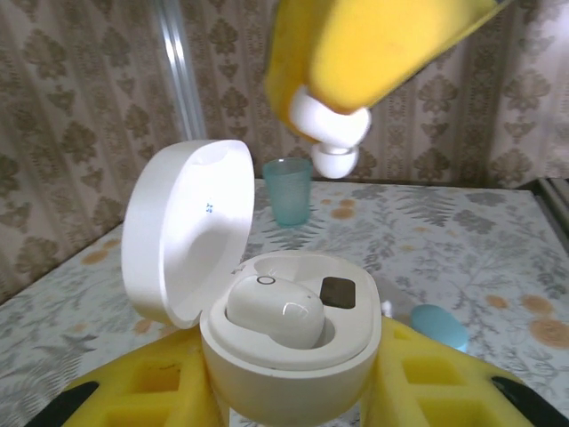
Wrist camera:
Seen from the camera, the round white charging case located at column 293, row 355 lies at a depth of 6 centimeters.
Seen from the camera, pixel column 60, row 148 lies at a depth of 55 centimeters.
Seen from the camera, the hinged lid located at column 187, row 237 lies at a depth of 8 centimeters.
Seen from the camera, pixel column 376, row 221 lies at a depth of 56 centimeters.
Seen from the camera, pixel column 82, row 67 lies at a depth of 57 centimeters.
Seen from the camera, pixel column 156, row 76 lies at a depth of 73 centimeters.
